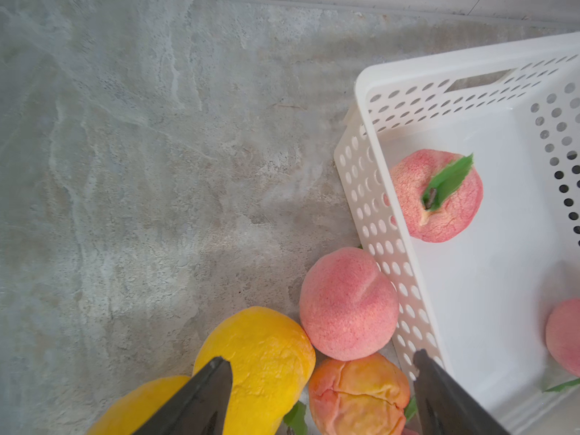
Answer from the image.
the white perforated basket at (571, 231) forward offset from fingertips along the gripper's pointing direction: 16 cm
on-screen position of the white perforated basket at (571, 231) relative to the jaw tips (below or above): above
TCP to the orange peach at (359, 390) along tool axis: 3 cm
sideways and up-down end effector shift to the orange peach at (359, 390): right: 2 cm, down: 7 cm
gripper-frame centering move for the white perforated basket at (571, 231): right: 26 cm, down: 3 cm
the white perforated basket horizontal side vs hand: right
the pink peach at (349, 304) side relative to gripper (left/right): right
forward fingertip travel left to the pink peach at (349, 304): 4 cm
